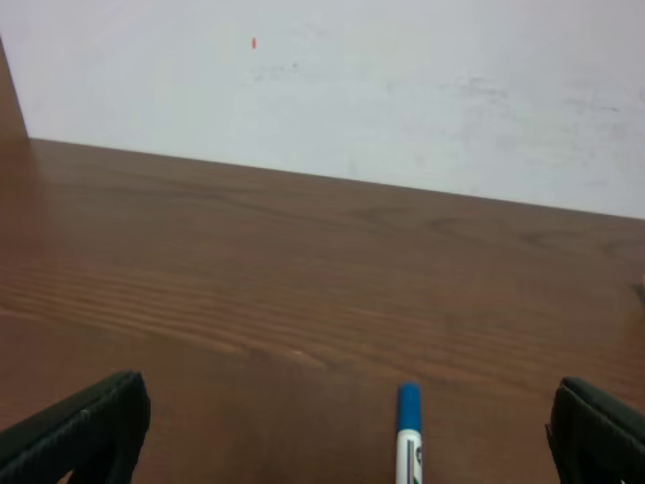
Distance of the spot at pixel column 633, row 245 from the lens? roughly 50.7 centimetres
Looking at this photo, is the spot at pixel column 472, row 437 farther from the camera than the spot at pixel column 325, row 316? no
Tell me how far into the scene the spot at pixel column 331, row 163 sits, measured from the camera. roughly 61.5 centimetres
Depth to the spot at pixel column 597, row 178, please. roughly 55.3 centimetres
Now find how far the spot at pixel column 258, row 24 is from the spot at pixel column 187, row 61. roughly 11.0 centimetres
